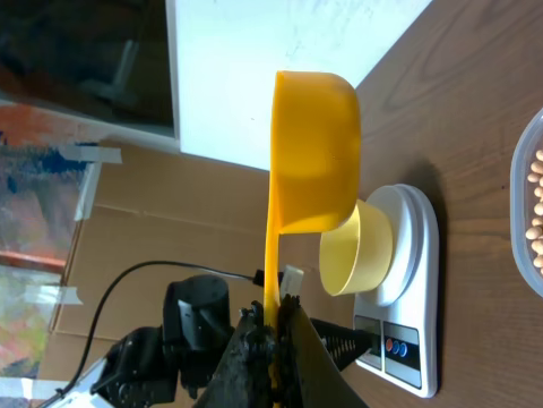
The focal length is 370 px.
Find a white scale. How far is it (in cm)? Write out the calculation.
Pixel: (395, 309)
Edges: (395, 383), (397, 185)
Size in pixels = √((397 − 395)² + (383 − 185)²) = 198 px
Real size ≈ 21.2 cm
Distance = focal length × real size ÷ size in pixels = 370 × 21.2 ÷ 198 = 39.6 cm
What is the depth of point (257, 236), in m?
1.21
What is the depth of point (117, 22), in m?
1.24
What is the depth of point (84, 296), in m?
1.08
